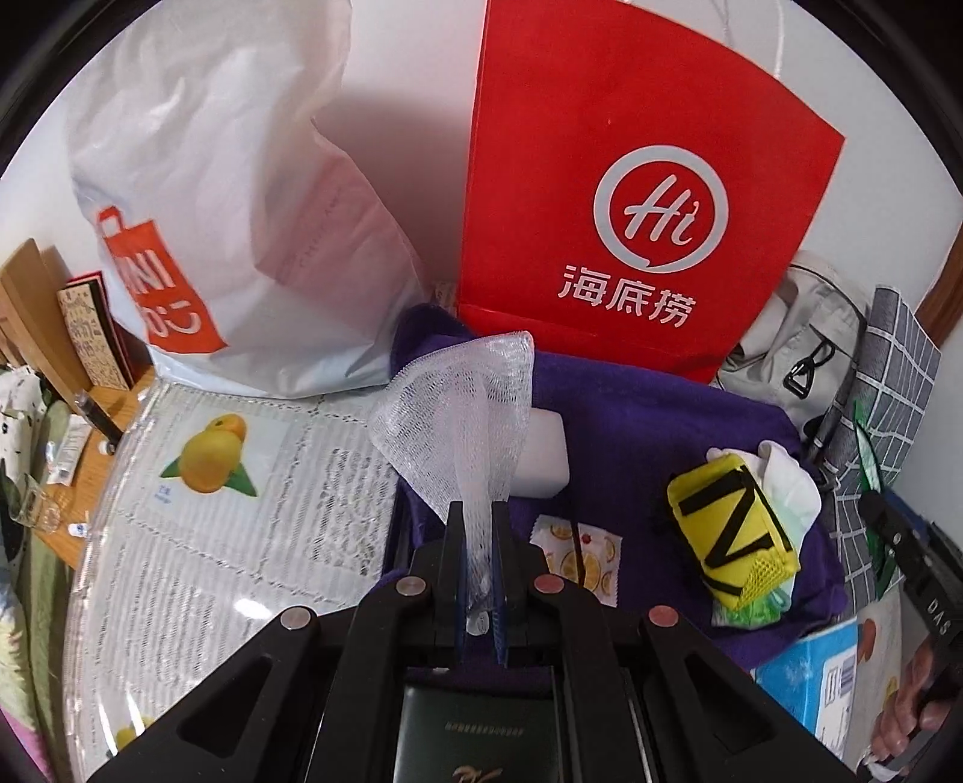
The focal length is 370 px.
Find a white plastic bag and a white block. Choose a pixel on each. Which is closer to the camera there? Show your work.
White plastic bag: pixel (199, 181), depth ≈ 9.1 cm
White block: pixel (545, 452), depth ≈ 21.2 cm
Comparison: 9.1 < 21.2
Closer to the camera: white plastic bag
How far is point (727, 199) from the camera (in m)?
0.149
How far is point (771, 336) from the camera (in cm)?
24.6
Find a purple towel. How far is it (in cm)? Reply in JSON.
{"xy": [632, 422], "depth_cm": 27.1}
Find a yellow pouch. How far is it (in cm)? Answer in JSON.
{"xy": [732, 530], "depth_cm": 18.9}
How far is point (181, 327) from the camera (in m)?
0.152
